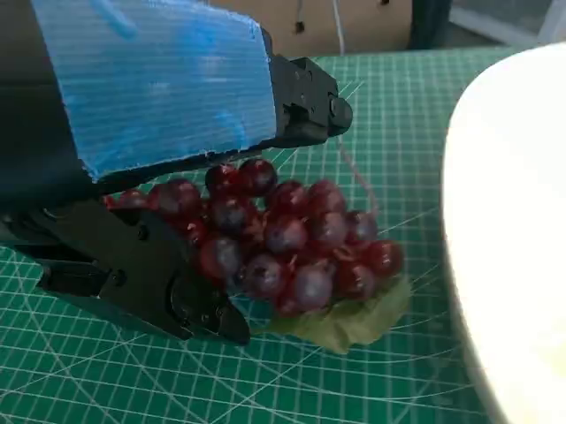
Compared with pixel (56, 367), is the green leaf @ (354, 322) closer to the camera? yes
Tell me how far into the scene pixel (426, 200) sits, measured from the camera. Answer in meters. 0.204 m
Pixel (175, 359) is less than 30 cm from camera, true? yes
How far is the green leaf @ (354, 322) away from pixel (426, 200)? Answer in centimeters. 9.9 cm
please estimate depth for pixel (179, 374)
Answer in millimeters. 165 mm
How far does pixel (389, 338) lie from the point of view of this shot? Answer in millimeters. 160 mm
